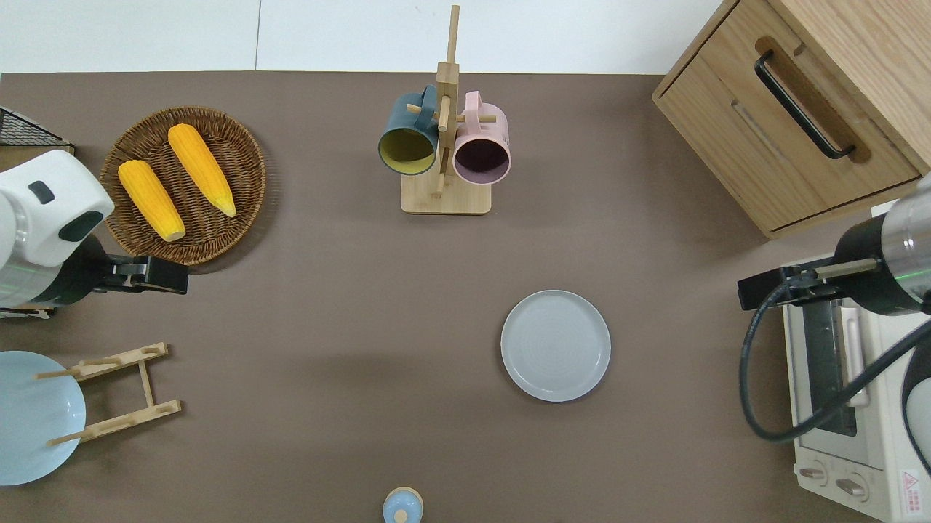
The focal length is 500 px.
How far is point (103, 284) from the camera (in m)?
0.476
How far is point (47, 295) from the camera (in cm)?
41.1
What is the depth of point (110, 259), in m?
0.459
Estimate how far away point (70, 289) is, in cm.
42.5
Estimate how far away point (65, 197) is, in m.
0.380
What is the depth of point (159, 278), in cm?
48.1
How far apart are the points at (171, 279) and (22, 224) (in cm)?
14.5
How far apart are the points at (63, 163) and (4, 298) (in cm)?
10.9
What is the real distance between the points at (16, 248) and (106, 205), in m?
0.063
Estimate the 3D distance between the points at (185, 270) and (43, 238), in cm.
15.4
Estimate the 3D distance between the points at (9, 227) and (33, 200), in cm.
3.3
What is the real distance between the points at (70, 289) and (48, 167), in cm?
10.4
